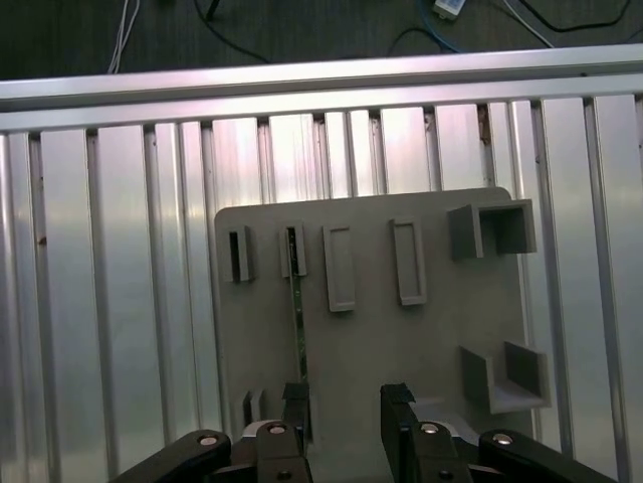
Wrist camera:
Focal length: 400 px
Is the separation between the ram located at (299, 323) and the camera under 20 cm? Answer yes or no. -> no
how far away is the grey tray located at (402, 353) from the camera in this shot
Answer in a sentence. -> It's roughly 27.1 cm from the lens.
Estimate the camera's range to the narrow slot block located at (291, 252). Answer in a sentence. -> I'd say 25.0 cm.
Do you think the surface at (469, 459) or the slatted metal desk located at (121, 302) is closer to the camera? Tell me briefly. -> The surface at (469, 459), I think.
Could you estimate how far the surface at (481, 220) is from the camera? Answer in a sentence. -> The camera is 27.7 cm from the surface at (481, 220).
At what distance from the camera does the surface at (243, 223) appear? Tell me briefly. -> About 27.1 cm.
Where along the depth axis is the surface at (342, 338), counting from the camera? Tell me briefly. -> Roughly 27.0 cm from the viewpoint.
